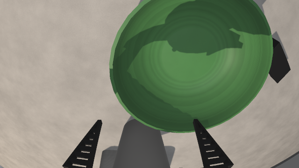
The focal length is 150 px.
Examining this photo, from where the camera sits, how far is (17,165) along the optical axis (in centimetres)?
41.9

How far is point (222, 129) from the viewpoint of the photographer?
0.263 metres

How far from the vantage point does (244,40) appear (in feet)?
0.468

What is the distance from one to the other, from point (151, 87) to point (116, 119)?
90mm

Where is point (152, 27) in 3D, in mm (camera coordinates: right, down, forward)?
(2, -55, 143)

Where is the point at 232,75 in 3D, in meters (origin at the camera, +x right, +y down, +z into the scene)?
(0.104, -0.010, 0.174)

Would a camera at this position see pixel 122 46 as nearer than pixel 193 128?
Yes

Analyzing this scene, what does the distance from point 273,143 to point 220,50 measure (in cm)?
40.5

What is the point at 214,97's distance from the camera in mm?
189

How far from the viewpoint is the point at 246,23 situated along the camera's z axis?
0.411 ft

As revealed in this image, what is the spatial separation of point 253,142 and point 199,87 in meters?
0.275

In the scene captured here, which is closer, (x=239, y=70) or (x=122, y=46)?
(x=122, y=46)

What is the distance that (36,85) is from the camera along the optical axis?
19.1 cm

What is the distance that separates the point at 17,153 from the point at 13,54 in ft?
1.355

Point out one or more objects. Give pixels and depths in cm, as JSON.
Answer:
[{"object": "bowl", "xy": [190, 61], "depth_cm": 17.5}, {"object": "cup", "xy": [141, 147], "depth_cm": 18.2}, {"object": "box", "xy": [278, 62], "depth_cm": 15.7}]

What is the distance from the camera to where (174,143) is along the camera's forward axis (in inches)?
10.99

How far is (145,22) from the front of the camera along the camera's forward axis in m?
0.131

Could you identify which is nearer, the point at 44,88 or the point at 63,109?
the point at 44,88
